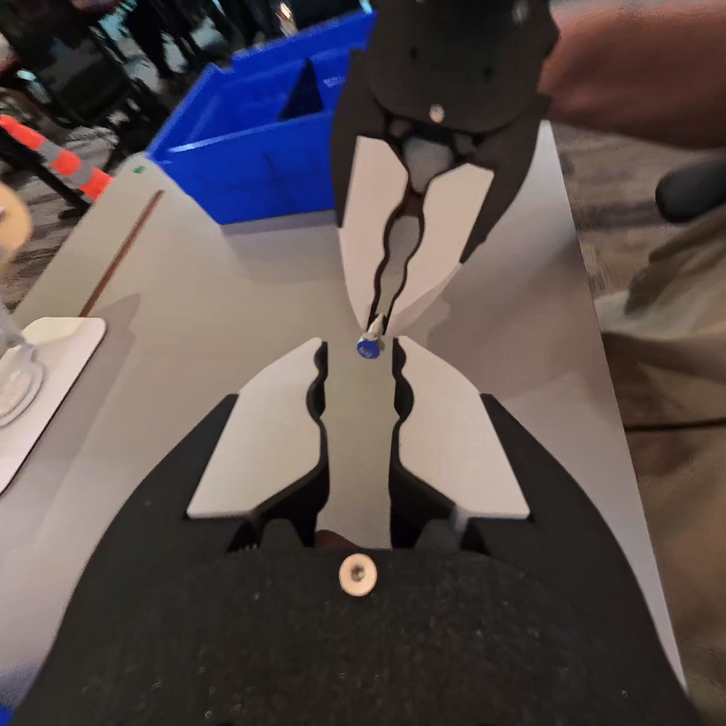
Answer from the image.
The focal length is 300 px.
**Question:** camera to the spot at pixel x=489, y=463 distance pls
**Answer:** 72 mm, roughly.

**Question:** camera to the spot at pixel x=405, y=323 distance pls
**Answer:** 170 mm, roughly.

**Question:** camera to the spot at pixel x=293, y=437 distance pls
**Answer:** 79 mm, roughly.

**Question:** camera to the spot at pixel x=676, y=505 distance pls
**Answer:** 214 mm, roughly.

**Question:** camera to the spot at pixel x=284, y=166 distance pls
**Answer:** 326 mm, roughly.

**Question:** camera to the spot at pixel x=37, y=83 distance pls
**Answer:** 1791 mm, roughly.

